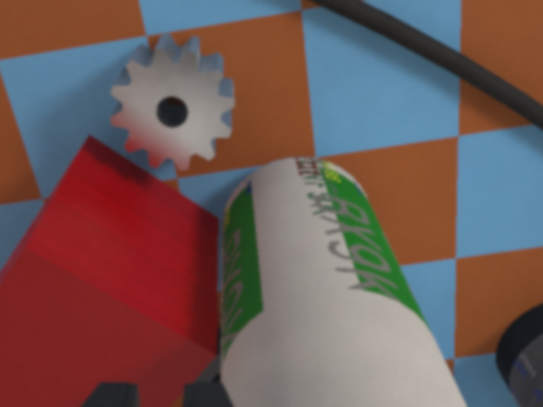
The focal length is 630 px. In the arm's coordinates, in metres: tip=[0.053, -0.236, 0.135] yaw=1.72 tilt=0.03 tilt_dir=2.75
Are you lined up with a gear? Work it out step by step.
Gear: pixel (167, 119)
Where the gripper would land: (194, 133)
Error right in the picture ≈ -0.009 m
Error up in the picture ≈ 0.002 m
Picture right, in the arm's axes = (cos(yaw), sin(yaw)) = (cos(1.72), sin(1.72)) = (-0.149, 0.989)
Picture up, in the arm's axes = (-sin(yaw), cos(yaw)) = (-0.989, -0.149)
Move = error right · picture right + error up · picture up = -0.009 · (-0.149, 0.989) + 0.002 · (-0.989, -0.149) = (-0.001, -0.009) m
New position = tip + move = (0.053, -0.236) + (-0.001, -0.009) = (0.052, -0.245) m
Distance to move = √((-0.001)² + (-0.009)²) = 0.009 m
Lined up (within 0.02 m)? 0.009 < 0.02, so yes
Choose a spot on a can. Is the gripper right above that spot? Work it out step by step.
Can: pixel (351, 398)
Where the gripper would land: (194, 133)
Error right in the picture ≈ 0.031 m
Error up in the picture ≈ -0.015 m
Picture right, in the arm's axes = (cos(yaw), sin(yaw)) = (cos(1.72), sin(1.72)) = (-0.149, 0.989)
Picture up, in the arm's axes = (-sin(yaw), cos(yaw)) = (-0.989, -0.149)
Move = error right · picture right + error up · picture up = 0.031 · (-0.149, 0.989) + (-0.015) · (-0.989, -0.149) = (0.010, 0.033) m
New position = tip + move = (0.053, -0.236) + (0.010, 0.033) = (0.063, -0.203) m
Distance to move = √(0.010² + 0.033²) = 0.034 m
Lined up (within 0.02 m)? 0.034 ≥ 0.02, so no
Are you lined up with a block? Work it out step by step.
Block: pixel (33, 367)
Where the gripper would land: (194, 133)
Error right in the picture ≈ -0.040 m
Error up in the picture ≈ -0.043 m
Picture right, in the arm's axes = (cos(yaw), sin(yaw)) = (cos(1.72), sin(1.72)) = (-0.149, 0.989)
Picture up, in the arm's axes = (-sin(yaw), cos(yaw)) = (-0.989, -0.149)
Move = error right · picture right + error up · picture up = -0.040 · (-0.149, 0.989) + (-0.043) · (-0.989, -0.149) = (0.048, -0.033) m
New position = tip + move = (0.053, -0.236) + (0.048, -0.033) = (0.101, -0.269) m
Distance to move = √(0.048² + (-0.033)²) = 0.058 m
Lined up (within 0.02 m)? 0.058 ≥ 0.02, so no
